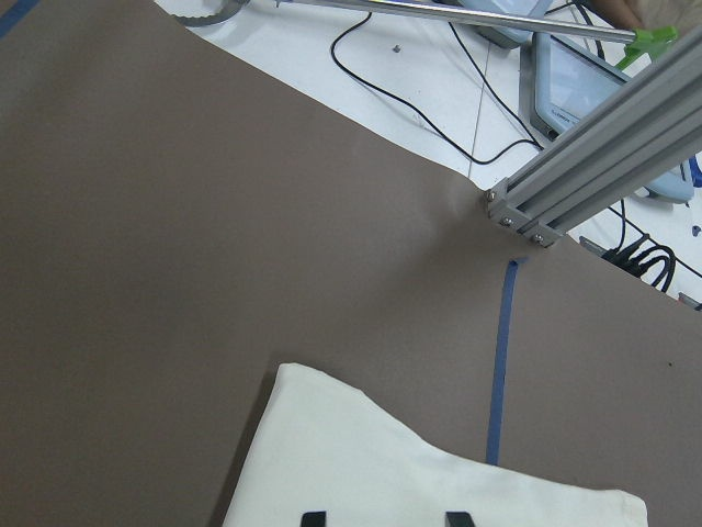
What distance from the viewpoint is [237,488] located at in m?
0.266

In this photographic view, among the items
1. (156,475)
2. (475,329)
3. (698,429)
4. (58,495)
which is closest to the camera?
(58,495)

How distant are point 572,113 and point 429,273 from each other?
0.491 m

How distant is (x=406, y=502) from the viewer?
0.303 metres

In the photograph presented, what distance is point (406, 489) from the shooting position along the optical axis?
306mm

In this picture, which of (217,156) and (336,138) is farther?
(336,138)

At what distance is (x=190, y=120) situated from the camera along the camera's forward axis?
1.147 ft

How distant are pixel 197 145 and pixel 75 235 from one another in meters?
0.101

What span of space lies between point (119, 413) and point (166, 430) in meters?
0.025

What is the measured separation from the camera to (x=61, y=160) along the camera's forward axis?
0.300 m

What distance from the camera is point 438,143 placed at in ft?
2.019

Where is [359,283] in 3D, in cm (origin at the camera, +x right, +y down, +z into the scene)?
(0.5, 1.2, 35.4)

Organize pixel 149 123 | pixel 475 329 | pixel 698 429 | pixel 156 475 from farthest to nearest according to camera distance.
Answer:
pixel 698 429
pixel 475 329
pixel 149 123
pixel 156 475

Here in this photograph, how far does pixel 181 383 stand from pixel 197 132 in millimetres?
172

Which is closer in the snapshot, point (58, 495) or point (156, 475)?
point (58, 495)

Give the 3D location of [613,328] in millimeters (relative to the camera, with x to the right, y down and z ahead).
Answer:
(232, 55, 451)

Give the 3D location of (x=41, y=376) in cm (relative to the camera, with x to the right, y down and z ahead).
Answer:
(-15.2, 5.4, 24.9)

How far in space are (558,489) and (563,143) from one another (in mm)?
247

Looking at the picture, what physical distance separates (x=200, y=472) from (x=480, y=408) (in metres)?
0.191

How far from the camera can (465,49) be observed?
2.389 ft

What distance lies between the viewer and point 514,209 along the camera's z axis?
1.368ft

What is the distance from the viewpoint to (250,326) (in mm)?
307
